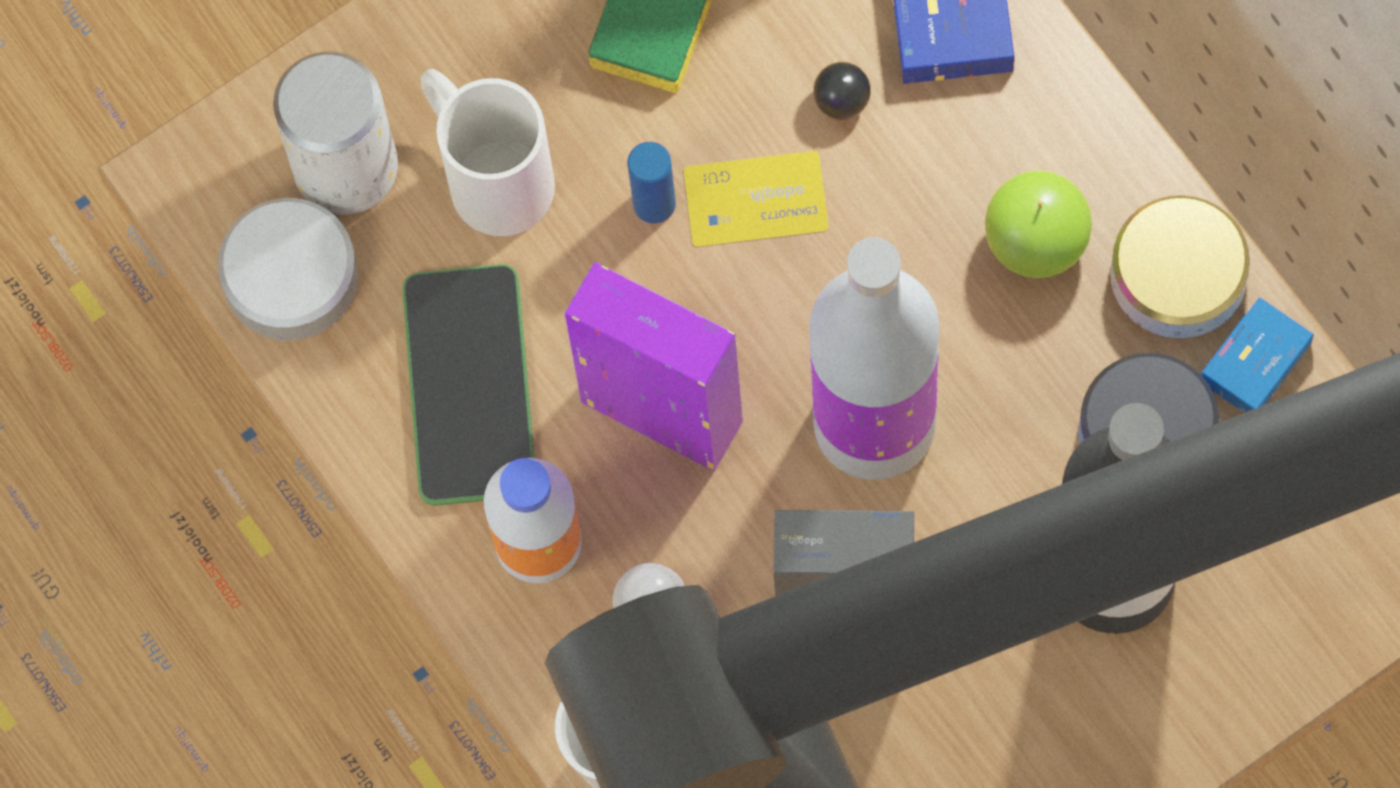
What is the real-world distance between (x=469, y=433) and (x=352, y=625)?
73.9 centimetres

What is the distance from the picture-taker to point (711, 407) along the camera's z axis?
307.2 cm

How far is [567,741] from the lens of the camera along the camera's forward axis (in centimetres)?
307.5

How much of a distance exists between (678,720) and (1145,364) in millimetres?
696

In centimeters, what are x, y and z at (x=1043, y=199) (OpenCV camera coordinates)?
(21.1, -12.0, 316.9)

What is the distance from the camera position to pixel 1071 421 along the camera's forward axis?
10.465 ft

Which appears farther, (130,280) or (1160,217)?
(130,280)

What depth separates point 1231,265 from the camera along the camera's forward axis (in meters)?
3.180

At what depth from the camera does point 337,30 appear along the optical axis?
328.5cm

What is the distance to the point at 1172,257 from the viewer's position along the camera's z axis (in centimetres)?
318.3

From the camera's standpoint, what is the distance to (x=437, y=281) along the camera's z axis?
322.3 centimetres

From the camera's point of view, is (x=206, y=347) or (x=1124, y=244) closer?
(x=1124, y=244)

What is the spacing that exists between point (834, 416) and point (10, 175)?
1139 mm

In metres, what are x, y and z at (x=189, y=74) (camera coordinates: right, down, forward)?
(-0.401, -0.251, 4.046)

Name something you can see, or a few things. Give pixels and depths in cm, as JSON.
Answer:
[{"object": "ball", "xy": [842, 90], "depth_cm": 322.3}, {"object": "phone", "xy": [466, 379], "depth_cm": 320.3}]

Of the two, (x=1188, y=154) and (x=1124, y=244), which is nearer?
(x=1124, y=244)

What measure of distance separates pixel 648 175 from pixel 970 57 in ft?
0.744

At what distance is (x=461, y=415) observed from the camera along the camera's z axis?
10.485 feet
